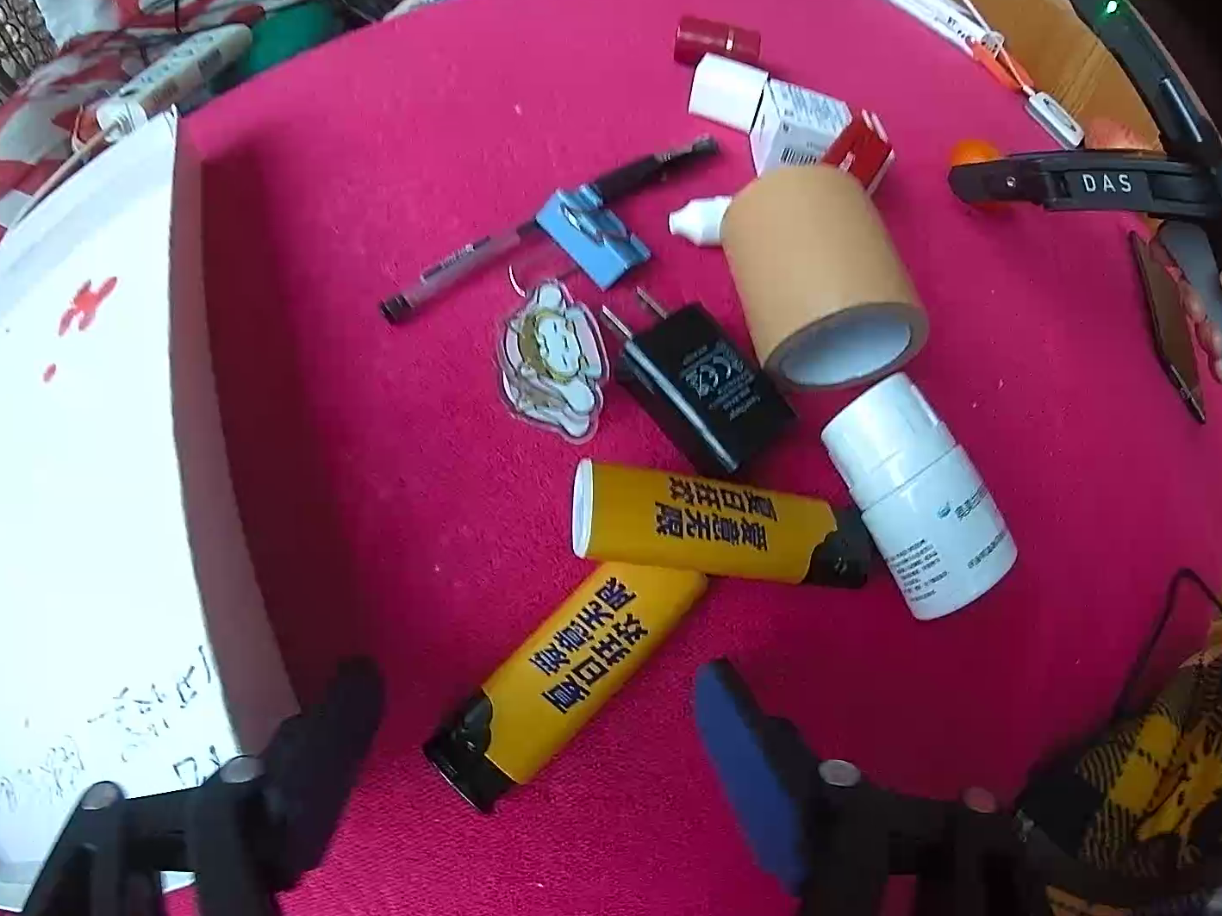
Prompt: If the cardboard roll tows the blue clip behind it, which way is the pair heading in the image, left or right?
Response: right

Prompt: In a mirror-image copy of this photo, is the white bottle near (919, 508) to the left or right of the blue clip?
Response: left

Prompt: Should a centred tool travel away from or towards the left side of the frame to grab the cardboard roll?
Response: away from

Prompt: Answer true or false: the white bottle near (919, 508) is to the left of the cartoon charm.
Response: false

